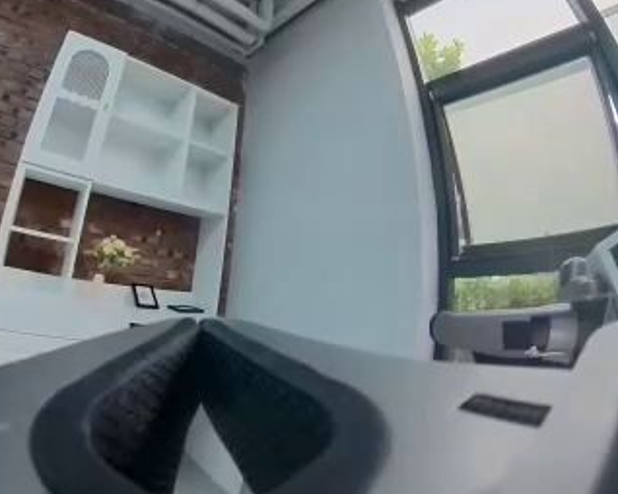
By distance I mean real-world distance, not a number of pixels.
> Based on this photo, what's the distance between the point at [236, 160] and the point at [267, 185]?
35 cm
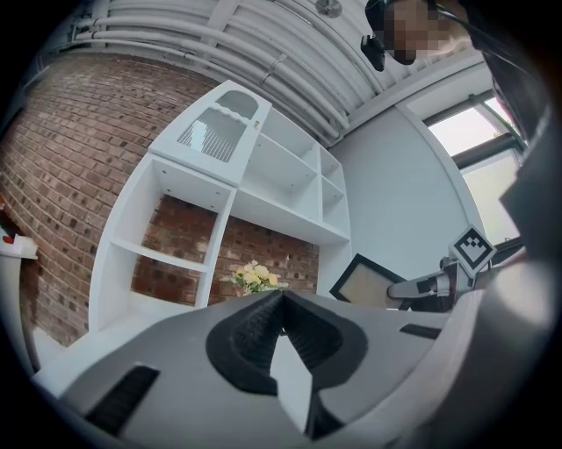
> Based on this photo, what's the distance between the point at [388, 298] and the point at [378, 165]?
129 cm
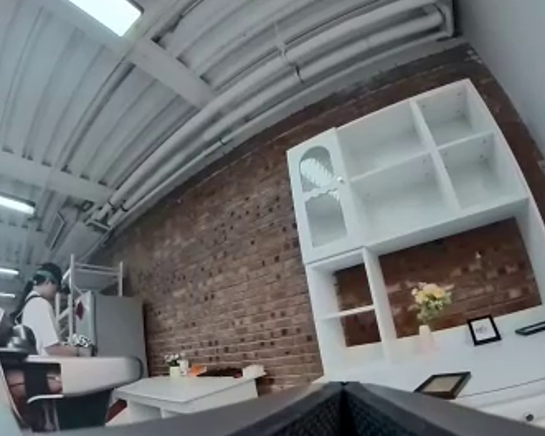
> Based on this photo, what's the distance between the point at [397, 339] and the point at [233, 377]?
100 cm
